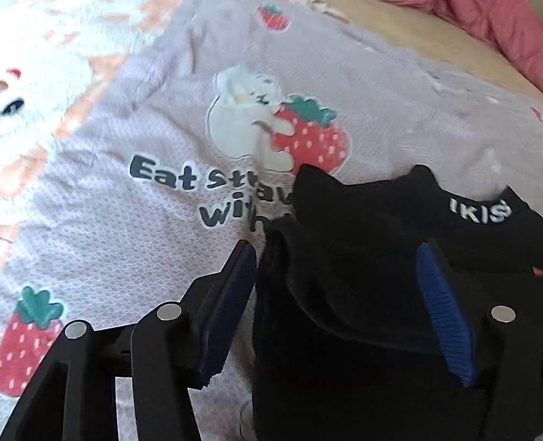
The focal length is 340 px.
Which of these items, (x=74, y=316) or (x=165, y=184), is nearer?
(x=74, y=316)

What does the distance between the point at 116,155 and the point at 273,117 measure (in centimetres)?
15.9

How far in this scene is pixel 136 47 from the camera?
1.209 feet

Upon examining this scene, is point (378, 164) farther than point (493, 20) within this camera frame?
No

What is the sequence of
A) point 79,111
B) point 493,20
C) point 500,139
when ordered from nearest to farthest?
point 79,111
point 500,139
point 493,20

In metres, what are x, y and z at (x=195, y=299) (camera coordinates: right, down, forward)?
(-0.021, 0.022, 0.088)

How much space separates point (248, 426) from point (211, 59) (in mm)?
361

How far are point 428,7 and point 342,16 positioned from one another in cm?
61.3

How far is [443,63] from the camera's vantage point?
574 mm

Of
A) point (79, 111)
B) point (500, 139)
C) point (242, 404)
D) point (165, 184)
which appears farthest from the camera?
point (500, 139)

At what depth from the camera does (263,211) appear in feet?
0.851

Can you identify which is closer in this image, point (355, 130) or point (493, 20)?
point (355, 130)

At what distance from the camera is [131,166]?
0.803 ft

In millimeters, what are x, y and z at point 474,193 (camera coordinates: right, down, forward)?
(224, -24, 325)

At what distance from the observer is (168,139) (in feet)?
0.885

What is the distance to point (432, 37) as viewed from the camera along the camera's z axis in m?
0.712

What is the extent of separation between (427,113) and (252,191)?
29.7cm

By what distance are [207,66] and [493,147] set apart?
1.314 feet

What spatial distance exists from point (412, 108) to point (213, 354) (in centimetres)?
42.3

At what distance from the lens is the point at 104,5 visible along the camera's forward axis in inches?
17.27

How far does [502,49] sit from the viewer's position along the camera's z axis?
85.2 cm

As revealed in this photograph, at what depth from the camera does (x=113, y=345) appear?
7.6cm

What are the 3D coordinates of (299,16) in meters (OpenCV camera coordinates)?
(0.036, -0.346, 0.496)
